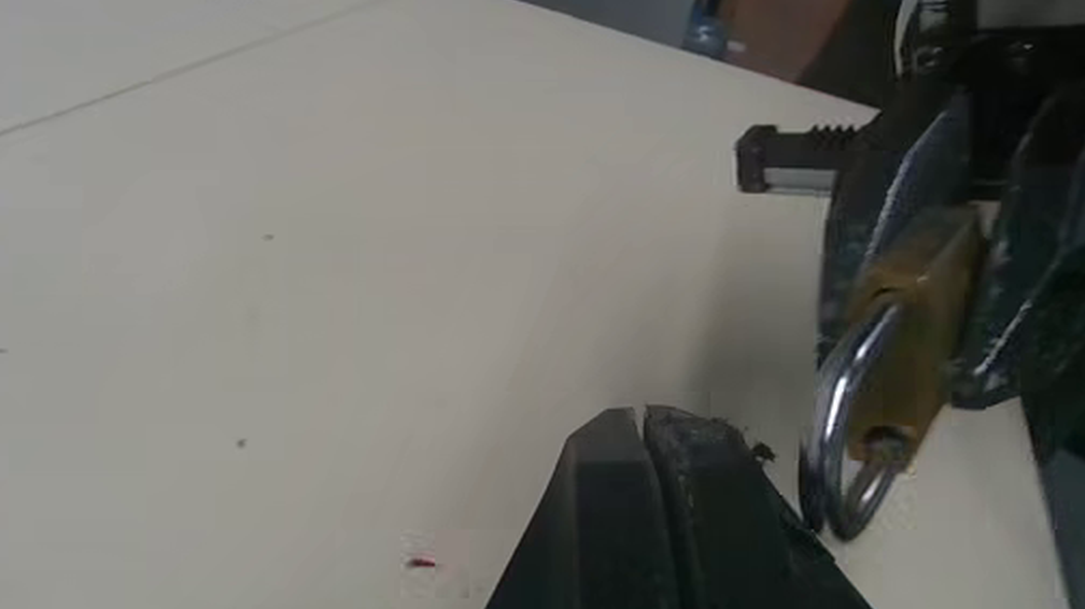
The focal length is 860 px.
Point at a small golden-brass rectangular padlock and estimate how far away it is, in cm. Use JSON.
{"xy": [928, 270], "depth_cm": 10.3}
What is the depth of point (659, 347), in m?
0.27
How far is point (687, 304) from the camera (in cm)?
30.0
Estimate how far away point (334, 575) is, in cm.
17.9
